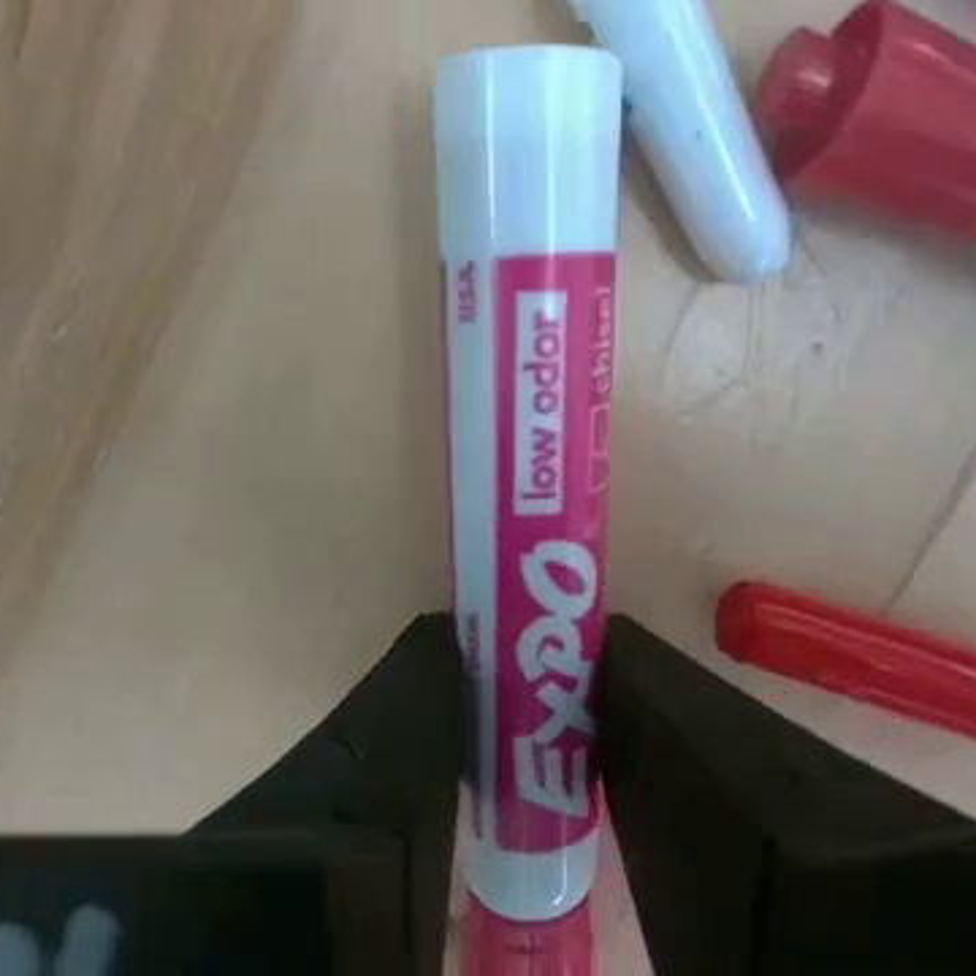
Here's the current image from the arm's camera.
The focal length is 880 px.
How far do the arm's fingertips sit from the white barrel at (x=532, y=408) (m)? ~0.036 meters.
